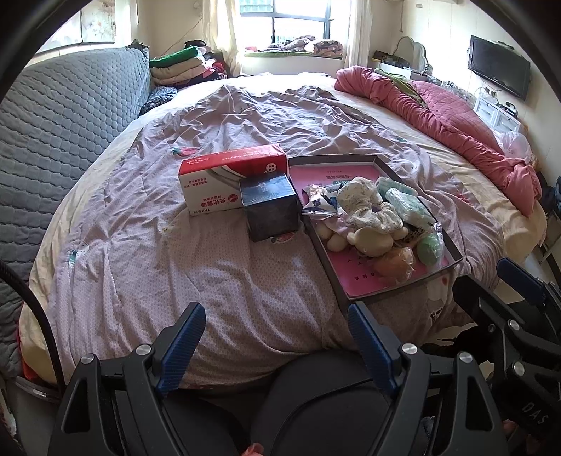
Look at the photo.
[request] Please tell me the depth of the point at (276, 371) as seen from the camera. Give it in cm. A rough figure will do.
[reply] Roughly 22 cm.
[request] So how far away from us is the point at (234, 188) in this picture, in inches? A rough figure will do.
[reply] Around 14 in.
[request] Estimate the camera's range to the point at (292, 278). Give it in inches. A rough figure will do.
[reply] Maybe 11 in.
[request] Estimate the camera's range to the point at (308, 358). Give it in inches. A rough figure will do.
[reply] About 8 in from the camera.
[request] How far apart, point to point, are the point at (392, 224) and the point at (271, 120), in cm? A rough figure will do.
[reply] Around 57 cm.
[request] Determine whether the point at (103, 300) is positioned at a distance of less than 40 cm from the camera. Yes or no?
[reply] yes
